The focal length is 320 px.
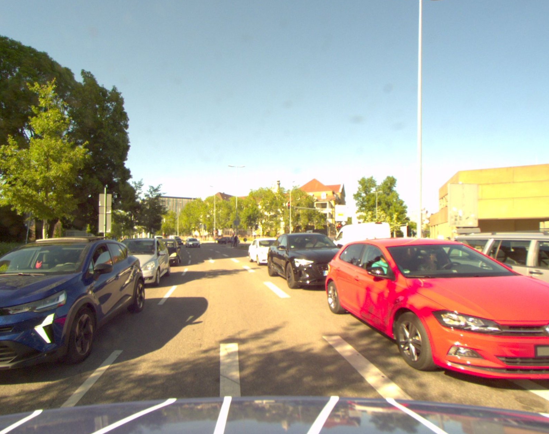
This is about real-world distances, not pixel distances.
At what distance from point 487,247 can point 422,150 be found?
30.9ft

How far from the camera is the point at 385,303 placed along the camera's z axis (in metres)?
4.20

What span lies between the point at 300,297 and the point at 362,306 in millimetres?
3897

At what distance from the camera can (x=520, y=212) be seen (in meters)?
32.1

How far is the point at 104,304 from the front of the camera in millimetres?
4435

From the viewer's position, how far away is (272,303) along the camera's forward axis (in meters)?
7.79

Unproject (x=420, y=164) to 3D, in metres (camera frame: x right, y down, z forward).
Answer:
(6.20, -2.23, 15.29)

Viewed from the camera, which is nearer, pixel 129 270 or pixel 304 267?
pixel 129 270

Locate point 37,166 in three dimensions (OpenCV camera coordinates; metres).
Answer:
(-7.18, -1.53, 8.66)

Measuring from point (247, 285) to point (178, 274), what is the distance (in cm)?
496

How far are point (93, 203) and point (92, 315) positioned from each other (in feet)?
102

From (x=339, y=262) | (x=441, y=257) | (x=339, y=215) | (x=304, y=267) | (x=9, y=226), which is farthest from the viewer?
(x=339, y=215)

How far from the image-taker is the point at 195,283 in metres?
10.9

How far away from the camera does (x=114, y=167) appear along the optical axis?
2846 centimetres

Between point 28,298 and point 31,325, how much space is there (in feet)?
1.53

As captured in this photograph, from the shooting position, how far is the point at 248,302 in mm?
7821

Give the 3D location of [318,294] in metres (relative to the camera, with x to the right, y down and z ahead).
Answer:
(1.13, 2.16, 8.86)

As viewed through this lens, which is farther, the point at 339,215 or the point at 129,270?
the point at 339,215

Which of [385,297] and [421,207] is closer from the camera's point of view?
[385,297]

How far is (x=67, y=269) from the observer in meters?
5.73

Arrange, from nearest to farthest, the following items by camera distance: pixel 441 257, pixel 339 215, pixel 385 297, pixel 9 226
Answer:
pixel 385 297
pixel 441 257
pixel 9 226
pixel 339 215

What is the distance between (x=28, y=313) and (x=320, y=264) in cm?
681

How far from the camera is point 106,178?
31.9 metres
